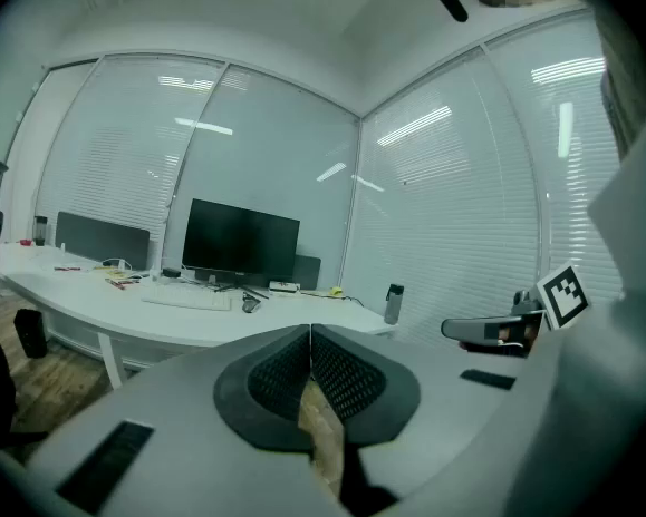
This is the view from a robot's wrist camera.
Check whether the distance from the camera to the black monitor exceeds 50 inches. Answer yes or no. No
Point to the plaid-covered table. I can't see the plaid-covered table here.
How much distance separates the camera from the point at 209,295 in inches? I'd say 25.5 inches.
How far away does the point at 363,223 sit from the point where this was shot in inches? Roughly 48.9 inches.
